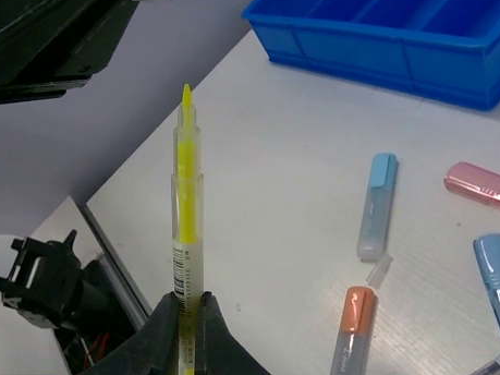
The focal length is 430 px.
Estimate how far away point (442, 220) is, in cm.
38.2
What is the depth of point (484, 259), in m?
0.335
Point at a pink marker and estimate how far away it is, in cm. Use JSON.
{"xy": [494, 191], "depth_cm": 35.9}
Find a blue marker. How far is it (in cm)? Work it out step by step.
Position in the image: (378, 205)
Edges: (364, 205), (392, 210)
Size in the image = √((392 - 364)² + (210 - 205)²) = 28 px
True size ≈ 2.6 cm
Depth = focal length × true size / size in the image = 430 × 2.6 / 28 = 39.9 cm
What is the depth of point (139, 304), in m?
0.550
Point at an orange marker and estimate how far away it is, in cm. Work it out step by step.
Position in the image: (352, 330)
Edges: (339, 332), (371, 338)
Size in the image = √((371 - 339)² + (338 - 332)²) = 33 px
True size ≈ 2.8 cm
Depth = focal length × true size / size in the image = 430 × 2.8 / 33 = 36.5 cm
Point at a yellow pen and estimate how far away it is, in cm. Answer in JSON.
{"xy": [187, 189], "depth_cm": 13.1}
